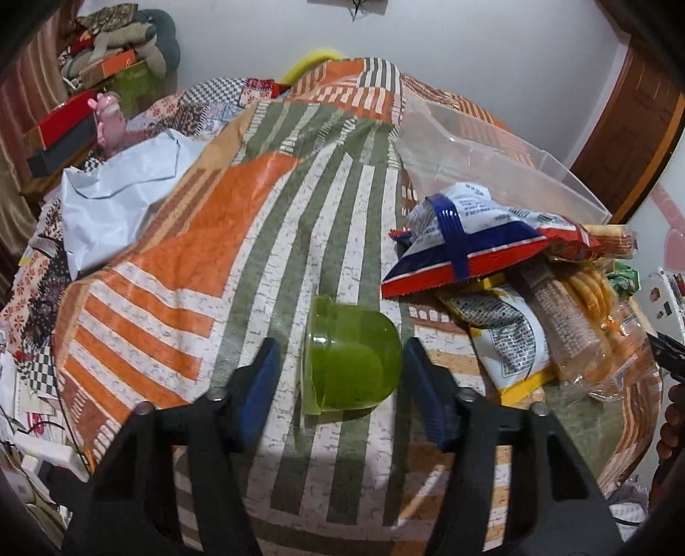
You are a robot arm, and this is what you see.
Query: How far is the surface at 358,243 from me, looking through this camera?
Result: ~17.7 cm
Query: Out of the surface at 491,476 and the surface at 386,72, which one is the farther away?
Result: the surface at 386,72
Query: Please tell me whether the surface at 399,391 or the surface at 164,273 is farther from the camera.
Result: the surface at 164,273
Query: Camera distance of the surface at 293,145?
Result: ~24.9 cm
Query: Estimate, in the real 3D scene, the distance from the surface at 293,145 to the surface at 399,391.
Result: ~24.8 cm
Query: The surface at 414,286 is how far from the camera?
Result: ~14.0 cm
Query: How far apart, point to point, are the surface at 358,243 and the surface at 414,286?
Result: ~5.5 cm
